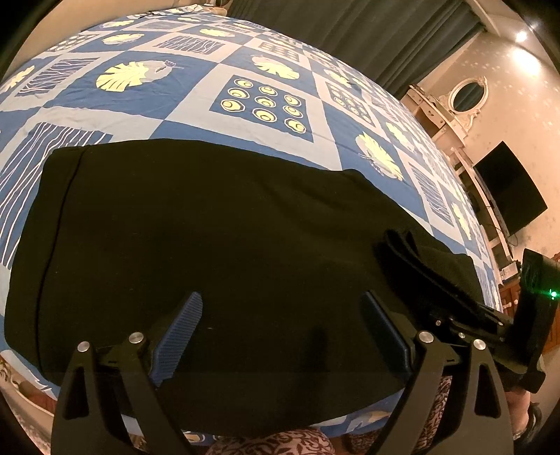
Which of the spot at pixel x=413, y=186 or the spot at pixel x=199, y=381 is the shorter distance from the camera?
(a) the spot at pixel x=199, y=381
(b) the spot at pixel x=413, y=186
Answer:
a
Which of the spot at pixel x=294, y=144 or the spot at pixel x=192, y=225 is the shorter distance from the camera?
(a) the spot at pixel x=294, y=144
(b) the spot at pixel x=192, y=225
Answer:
b
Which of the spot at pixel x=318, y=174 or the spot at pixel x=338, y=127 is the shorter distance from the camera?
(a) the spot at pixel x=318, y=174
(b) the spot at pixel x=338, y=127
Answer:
a
